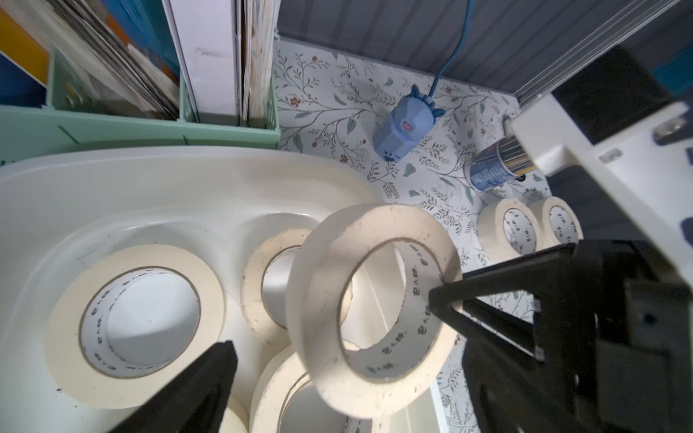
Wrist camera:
> If the photo were flipped upside down, which of the blue toy at (410, 122) or the roll at (371, 381) would end up nearer the top edge?
The roll.
> Suppose the lens is sharp at the distance of the blue toy at (410, 122). Is the roll at (371, 381) blurry from being in front of the focus or behind the focus?
In front of the focus.
> If a lamp at the camera lit two equally pale objects, which would get less light, the roll at (371, 381) or the blue toy at (410, 122)?
The blue toy.
